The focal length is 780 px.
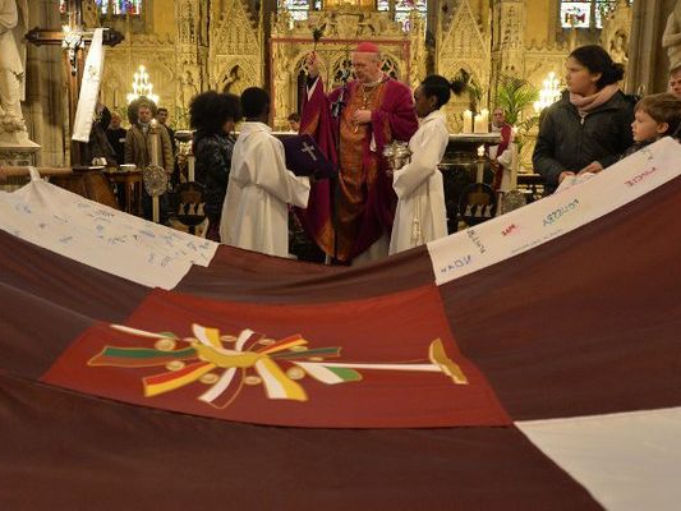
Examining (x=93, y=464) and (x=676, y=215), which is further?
(x=676, y=215)

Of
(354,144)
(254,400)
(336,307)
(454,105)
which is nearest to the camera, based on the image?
(254,400)

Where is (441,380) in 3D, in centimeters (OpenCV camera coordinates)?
(23, 29, 179)

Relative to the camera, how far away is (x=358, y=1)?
15.7 meters

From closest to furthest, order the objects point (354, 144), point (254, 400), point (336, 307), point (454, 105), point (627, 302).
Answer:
point (254, 400), point (627, 302), point (336, 307), point (354, 144), point (454, 105)

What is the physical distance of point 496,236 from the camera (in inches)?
112

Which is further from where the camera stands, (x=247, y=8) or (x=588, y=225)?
(x=247, y=8)

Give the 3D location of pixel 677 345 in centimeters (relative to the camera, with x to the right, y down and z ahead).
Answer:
(78, 21, 179)

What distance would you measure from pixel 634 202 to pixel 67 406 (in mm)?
1867

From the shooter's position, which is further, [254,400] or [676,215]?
[676,215]

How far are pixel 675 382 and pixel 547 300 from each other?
59 centimetres

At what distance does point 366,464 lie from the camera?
129cm

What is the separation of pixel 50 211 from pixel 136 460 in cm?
195

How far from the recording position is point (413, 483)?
122cm

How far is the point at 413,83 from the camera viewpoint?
49.5 feet

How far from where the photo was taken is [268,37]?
52.4 ft

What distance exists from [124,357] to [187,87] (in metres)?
14.0

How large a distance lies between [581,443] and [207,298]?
157 centimetres

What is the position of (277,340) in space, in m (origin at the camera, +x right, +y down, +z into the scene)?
(-0.17, 0.23, 2.16)

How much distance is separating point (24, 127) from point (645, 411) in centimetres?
845

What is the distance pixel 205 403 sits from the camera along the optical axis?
5.20 feet

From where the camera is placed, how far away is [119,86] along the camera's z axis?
1583 cm

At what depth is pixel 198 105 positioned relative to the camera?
498 centimetres
